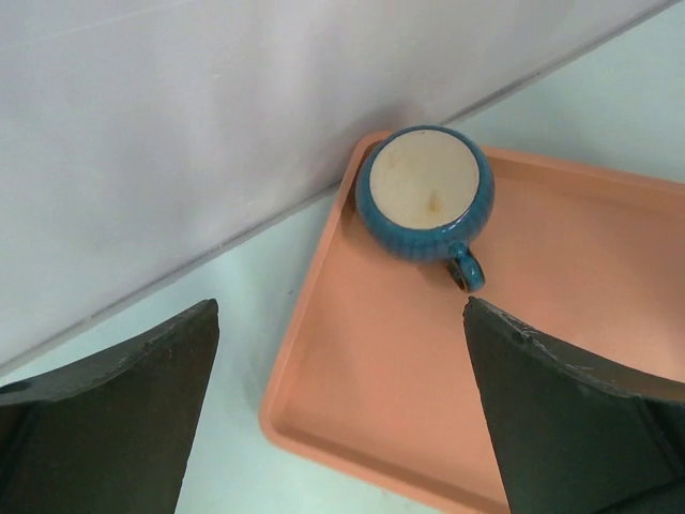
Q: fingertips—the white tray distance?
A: I don't see a white tray.
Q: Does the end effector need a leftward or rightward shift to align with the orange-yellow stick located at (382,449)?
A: I don't see any orange-yellow stick in this image.
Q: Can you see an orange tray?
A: yes
